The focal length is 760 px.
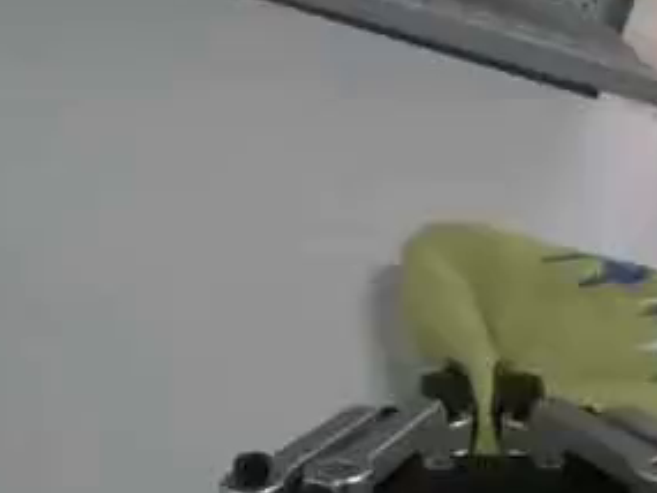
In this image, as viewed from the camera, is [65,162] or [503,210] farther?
[503,210]

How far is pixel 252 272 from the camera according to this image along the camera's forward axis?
254mm

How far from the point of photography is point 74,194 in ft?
0.884

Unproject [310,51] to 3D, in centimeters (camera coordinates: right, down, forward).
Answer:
(-1.0, -12.3, 48.1)

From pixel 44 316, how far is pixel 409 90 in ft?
0.993

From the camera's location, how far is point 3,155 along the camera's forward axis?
0.280 meters

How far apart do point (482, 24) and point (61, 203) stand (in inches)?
32.92

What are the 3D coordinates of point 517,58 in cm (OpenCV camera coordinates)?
(25.5, -25.4, 99.0)

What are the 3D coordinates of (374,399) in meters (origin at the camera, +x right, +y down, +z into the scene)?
(0.014, 0.042, 0.215)

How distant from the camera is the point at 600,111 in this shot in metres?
0.549

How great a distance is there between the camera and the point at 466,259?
26.3 centimetres

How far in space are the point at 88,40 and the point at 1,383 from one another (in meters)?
0.248

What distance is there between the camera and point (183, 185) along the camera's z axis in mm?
292

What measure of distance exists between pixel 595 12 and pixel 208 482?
131.8 cm

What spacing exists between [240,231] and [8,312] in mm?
85

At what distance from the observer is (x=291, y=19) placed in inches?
20.98

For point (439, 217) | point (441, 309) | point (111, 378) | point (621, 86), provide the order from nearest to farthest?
point (111, 378), point (441, 309), point (439, 217), point (621, 86)

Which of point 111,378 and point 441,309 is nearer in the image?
point 111,378

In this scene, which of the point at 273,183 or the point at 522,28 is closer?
the point at 273,183

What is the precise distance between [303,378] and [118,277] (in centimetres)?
6.4

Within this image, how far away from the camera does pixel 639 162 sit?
1.532 ft

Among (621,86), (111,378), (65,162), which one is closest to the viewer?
(111,378)

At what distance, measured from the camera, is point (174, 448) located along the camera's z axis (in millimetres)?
186
